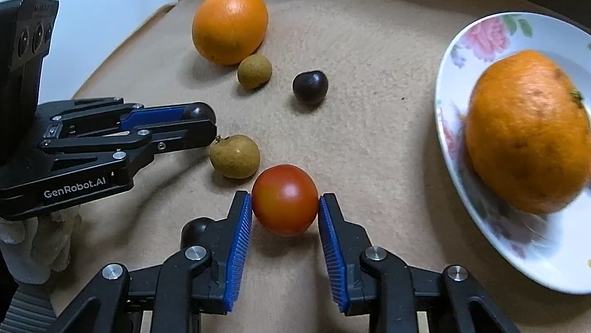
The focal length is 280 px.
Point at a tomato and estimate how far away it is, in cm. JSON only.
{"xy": [285, 200], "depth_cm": 11.5}
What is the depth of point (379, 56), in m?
0.19
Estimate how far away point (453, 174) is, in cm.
9.8
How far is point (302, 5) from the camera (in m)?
0.25
